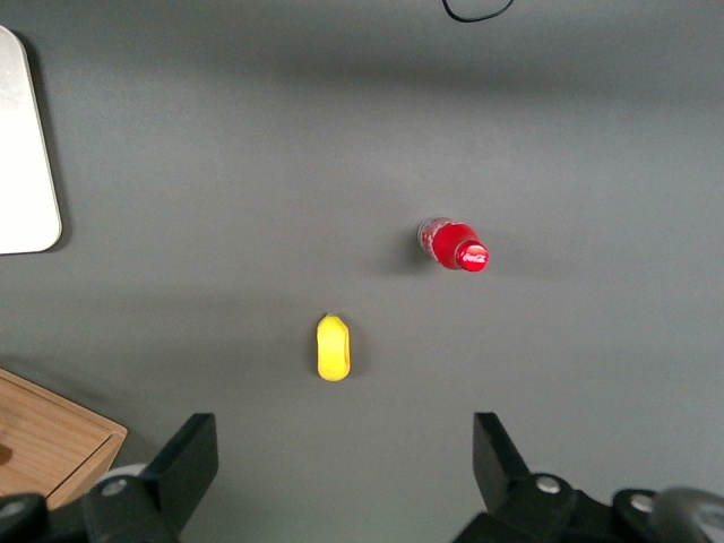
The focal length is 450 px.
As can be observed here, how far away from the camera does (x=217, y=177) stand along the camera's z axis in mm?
570

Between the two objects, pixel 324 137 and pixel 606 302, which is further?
pixel 606 302

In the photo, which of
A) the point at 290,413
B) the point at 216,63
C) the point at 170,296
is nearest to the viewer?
the point at 216,63

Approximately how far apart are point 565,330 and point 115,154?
640mm

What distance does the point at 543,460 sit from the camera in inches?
27.65

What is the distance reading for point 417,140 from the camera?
22.75 inches

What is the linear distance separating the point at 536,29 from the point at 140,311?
623 mm

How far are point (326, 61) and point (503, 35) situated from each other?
221 millimetres

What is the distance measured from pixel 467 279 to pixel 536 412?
23.1cm

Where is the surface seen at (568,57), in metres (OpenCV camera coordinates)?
(0.250, -0.265, 0.568)

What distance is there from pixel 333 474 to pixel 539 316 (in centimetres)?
37.8

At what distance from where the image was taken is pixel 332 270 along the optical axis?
60.3 cm

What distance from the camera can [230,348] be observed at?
618mm

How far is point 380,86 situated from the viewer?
1.844 ft

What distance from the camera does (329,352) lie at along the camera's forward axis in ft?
1.90

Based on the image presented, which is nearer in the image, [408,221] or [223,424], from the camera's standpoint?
[408,221]

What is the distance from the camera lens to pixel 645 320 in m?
0.65

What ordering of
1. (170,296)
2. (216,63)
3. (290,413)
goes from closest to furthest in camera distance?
(216,63) < (170,296) < (290,413)

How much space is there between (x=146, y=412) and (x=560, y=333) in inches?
23.36

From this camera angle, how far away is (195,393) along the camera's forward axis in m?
0.63

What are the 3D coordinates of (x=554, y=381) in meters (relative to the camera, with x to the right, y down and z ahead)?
(0.271, 0.166, 0.658)

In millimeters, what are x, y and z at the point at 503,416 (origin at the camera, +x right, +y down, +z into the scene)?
(208, 230, 695)
